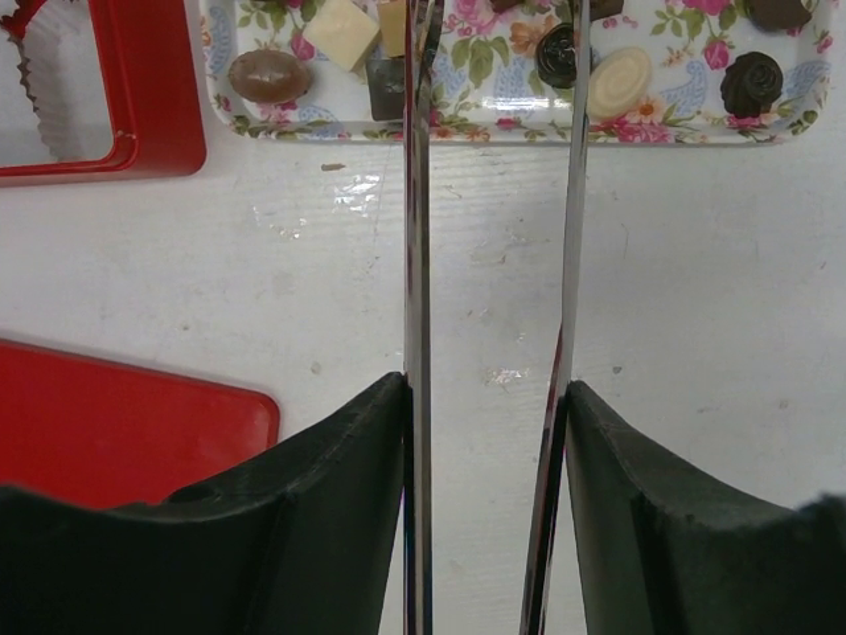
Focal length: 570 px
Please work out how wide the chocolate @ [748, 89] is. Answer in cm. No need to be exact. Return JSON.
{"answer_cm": 3}

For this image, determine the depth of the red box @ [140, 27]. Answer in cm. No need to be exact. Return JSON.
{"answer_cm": 25}

